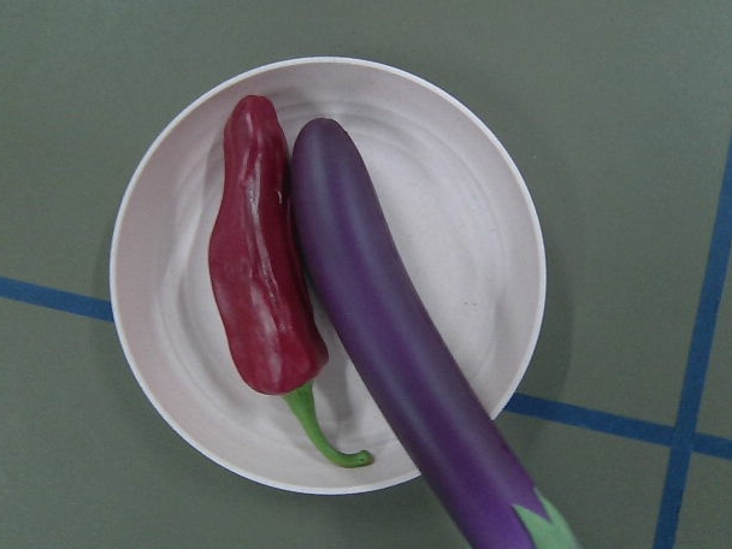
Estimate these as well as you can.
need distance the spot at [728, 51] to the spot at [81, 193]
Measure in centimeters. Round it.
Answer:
~34 cm
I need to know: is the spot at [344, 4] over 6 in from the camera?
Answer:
yes
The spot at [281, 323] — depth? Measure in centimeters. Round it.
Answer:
~24 cm
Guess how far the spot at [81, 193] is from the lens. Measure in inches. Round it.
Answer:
~11 in
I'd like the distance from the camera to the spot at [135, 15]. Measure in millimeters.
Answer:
~294 mm
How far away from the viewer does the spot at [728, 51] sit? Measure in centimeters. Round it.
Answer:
~28 cm
